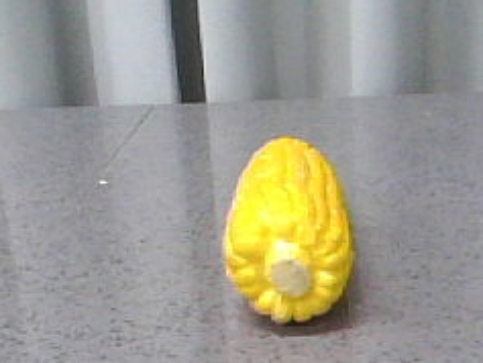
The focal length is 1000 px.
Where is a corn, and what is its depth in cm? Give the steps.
Pixel: (286, 223)
Edge pixels: (224, 239), (349, 221)
Span in pixels = √((349 − 224)² + (239 − 221)²) = 126 px
Real span ≈ 5.0 cm
Depth = focal length × real span / span in pixels = 1000 × 5.0 / 126 = 39.7 cm
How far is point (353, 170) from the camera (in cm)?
57.5
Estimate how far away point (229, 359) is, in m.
0.368
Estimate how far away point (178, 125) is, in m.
0.699
